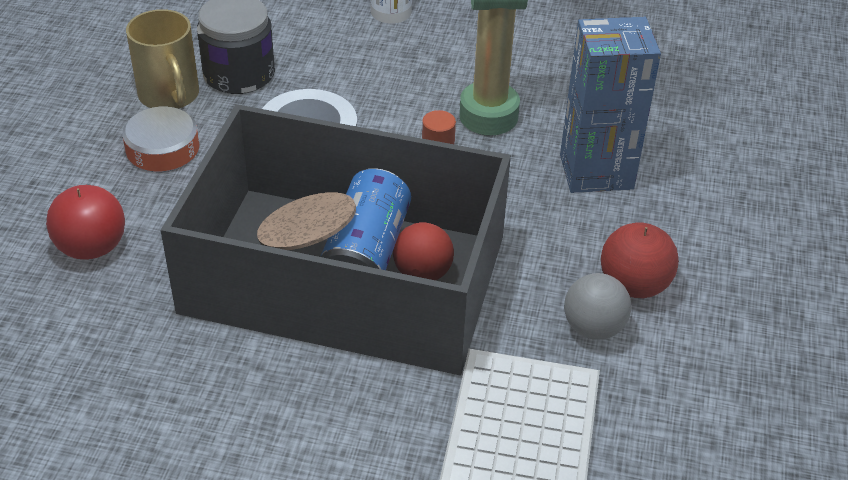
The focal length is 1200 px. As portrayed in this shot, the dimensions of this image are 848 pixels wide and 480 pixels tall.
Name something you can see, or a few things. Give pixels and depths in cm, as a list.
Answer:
- mug (163, 63): 141.5 cm
- jar (235, 45): 143.3 cm

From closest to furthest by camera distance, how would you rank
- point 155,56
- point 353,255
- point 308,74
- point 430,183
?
1. point 353,255
2. point 430,183
3. point 155,56
4. point 308,74

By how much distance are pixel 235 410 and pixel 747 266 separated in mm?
566

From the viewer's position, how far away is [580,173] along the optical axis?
1.354 metres

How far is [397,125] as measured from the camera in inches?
57.23

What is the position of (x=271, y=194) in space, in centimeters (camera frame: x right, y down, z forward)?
(-17.2, -5.1, 135.6)

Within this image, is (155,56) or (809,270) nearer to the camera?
(809,270)

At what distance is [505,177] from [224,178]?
298 millimetres

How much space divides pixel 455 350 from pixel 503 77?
1.273 feet

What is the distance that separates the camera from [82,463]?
1.100 metres

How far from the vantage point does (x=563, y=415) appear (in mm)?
1134

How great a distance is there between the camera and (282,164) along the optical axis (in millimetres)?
1319

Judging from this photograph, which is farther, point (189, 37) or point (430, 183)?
point (189, 37)

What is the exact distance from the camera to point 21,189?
4.455 ft

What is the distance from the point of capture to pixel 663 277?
48.00 inches

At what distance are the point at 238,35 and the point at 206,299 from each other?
1.235 ft

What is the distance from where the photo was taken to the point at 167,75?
1.428m

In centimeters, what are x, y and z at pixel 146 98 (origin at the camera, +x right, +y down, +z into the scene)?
(-33.6, -17.1, 145.8)
